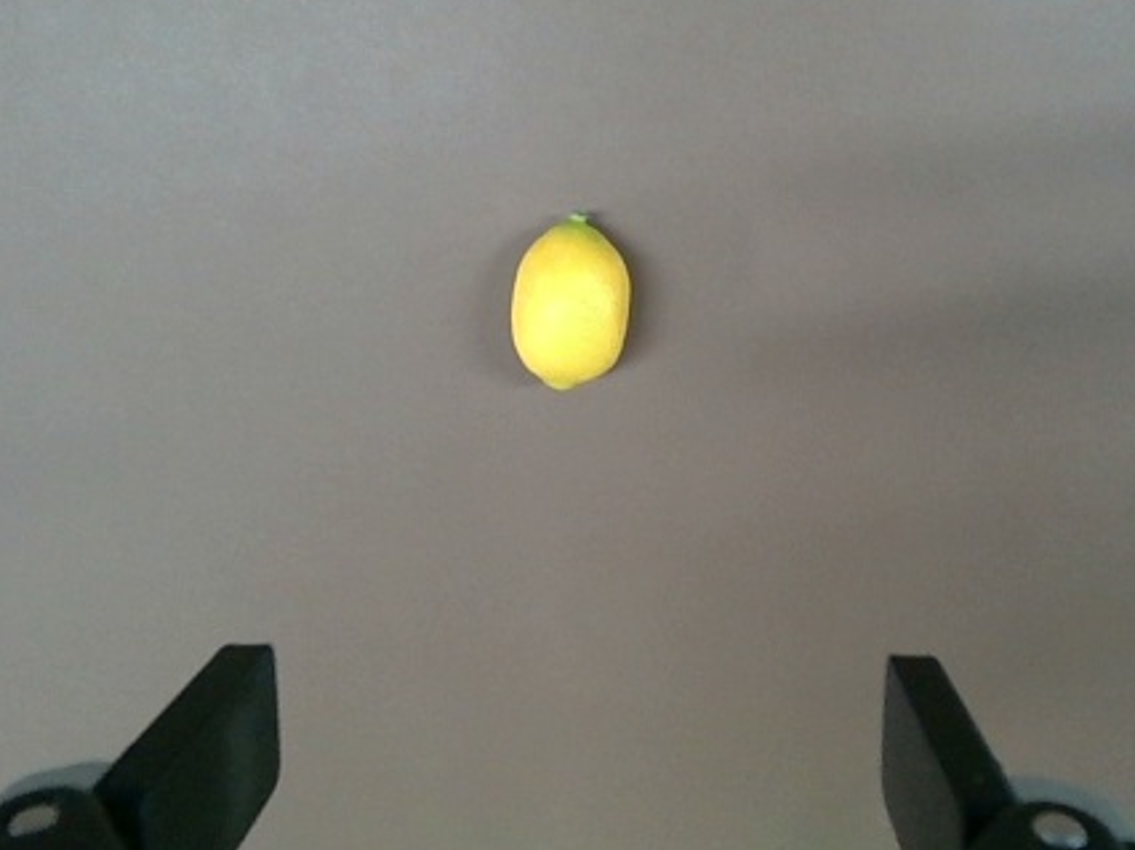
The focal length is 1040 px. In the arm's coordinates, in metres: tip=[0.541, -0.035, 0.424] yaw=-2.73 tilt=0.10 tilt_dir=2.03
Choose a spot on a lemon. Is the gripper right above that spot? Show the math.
Lemon: pixel (571, 278)
Where the gripper would land: (624, 299)
Error right in the picture ~ -0.027 m
Error up in the picture ~ 0.014 m
Picture right, in the arm's axes = (cos(yaw), sin(yaw)) = (cos(-2.73), sin(-2.73)) = (-0.916, -0.400)
Picture up, in the arm's axes = (-sin(yaw), cos(yaw)) = (0.400, -0.916)
Move = error right * picture right + error up * picture up = -0.027 * (-0.916, -0.400) + 0.014 * (0.400, -0.916) = (0.030, -0.002) m
New position = tip + move = (0.541, -0.035) + (0.030, -0.002) = (0.571, -0.037) m
Length of the move = sqrt(0.030**2 + (-0.002)**2) = 0.030 m
Lined up (within 0.02 m)? 0.030 >= 0.02, so no
